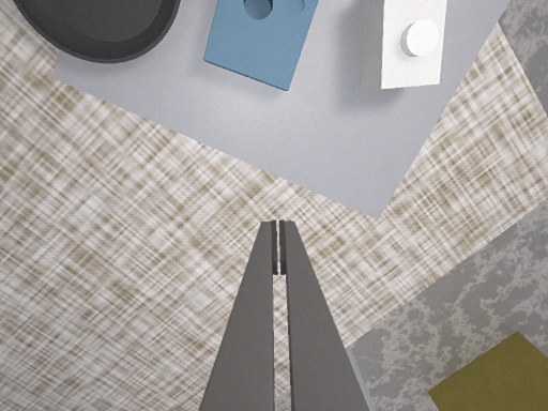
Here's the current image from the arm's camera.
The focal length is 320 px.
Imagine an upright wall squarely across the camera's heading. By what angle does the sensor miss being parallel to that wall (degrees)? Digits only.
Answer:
70
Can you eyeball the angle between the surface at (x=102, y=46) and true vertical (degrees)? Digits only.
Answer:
50
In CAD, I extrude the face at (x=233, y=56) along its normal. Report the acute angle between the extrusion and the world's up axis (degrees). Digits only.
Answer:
0
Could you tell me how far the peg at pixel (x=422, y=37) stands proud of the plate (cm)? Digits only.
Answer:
1
